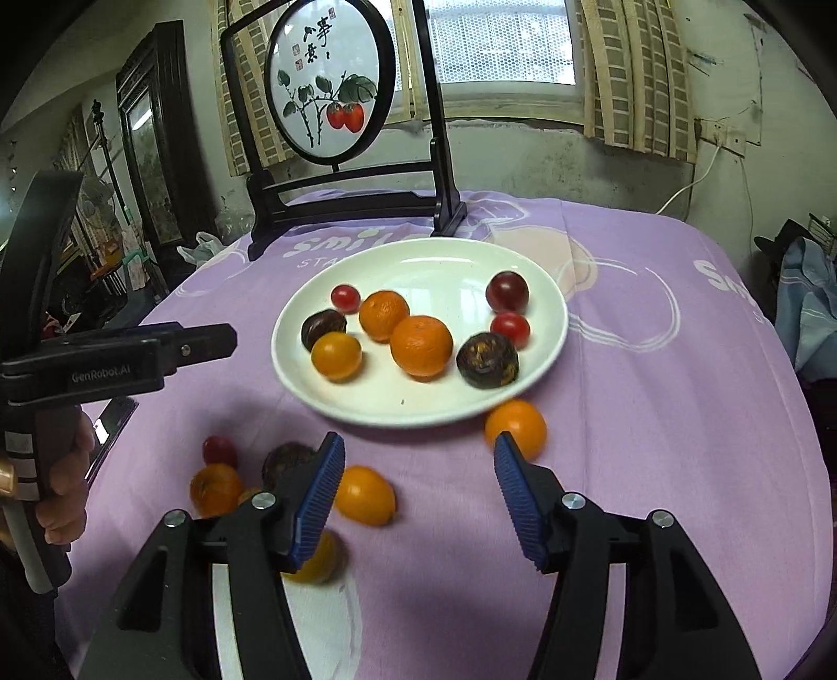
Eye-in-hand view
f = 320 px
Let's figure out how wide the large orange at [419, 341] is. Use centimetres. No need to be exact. 4 centimetres
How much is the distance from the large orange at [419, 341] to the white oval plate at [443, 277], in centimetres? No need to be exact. 14 centimetres
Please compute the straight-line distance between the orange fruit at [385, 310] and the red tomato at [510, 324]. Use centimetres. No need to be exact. 10 centimetres
